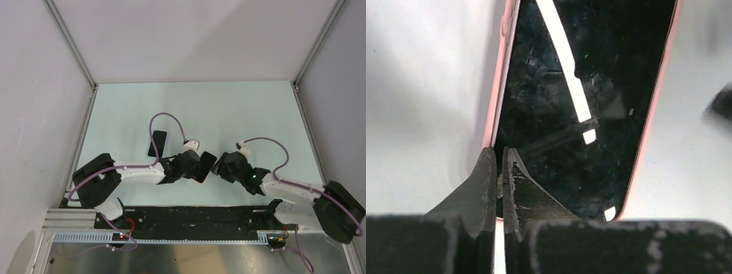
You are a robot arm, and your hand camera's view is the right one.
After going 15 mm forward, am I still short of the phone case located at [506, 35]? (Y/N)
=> Y
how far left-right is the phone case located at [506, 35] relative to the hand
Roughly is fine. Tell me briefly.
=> Just about 3 mm right.
